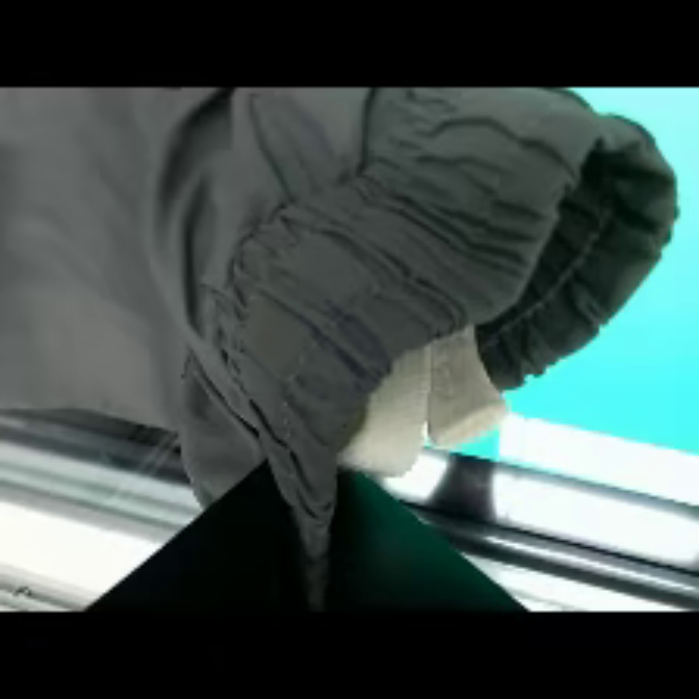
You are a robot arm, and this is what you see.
I want to know how far the surface at column 688, row 535 is from the camera. Measure in inches. Somewhere near 13.5 inches.
What is the depth value of the surface at column 560, row 382, in inches? Roughly 13.0 inches.
How far is the surface at column 675, row 376 from me, looking through this camera, in inches? The depth is 12.3 inches.
The surface at column 631, row 404 — depth, in inches? Looks like 12.8 inches.
From this vantage point, how far off is the surface at column 610, row 332, in inches? Somewhere near 12.3 inches.
What's the 3D distance the surface at column 647, row 444 to the surface at column 547, row 391, in inches? roughly 2.0 inches
